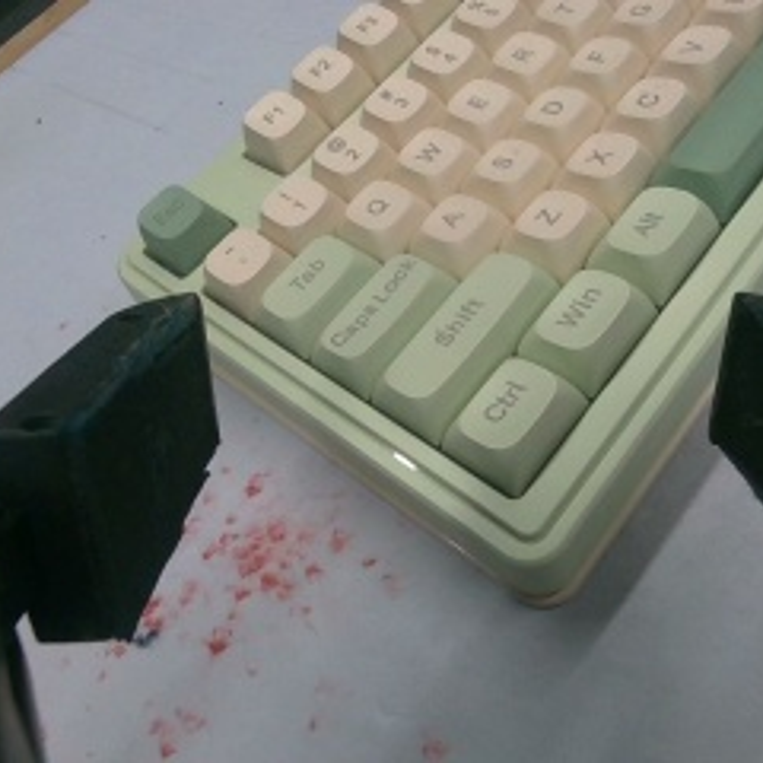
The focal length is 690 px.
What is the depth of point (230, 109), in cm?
26.4
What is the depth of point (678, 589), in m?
0.124
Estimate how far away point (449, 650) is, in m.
0.131
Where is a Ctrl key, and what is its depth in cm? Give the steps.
Location: (510, 427)
Endpoints: (477, 472), (553, 374)
Apparent size = √((553 − 477)² + (472 − 374)²) = 124 px
Real size ≈ 2.2 cm
Depth = focal length × real size / apparent size = 690 × 2.2 / 124 = 12.2 cm
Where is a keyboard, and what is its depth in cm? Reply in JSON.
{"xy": [481, 220], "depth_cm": 14.6}
